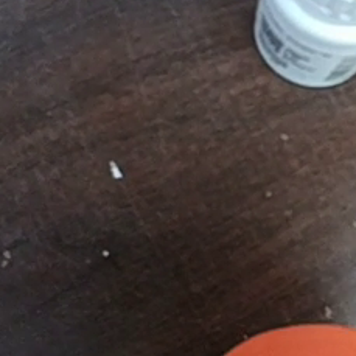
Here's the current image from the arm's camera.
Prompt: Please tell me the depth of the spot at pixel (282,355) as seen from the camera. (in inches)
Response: Maybe 3.2 inches.

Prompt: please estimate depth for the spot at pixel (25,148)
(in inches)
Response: Somewhere near 5.6 inches.

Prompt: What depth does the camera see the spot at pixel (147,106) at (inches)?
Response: Estimated at 5.5 inches.

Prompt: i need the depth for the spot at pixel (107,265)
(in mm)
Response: About 137 millimetres from the camera.

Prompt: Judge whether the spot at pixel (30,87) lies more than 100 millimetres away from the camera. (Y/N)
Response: Y

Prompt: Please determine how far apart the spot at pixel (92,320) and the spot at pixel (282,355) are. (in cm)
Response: They're about 6.8 centimetres apart.

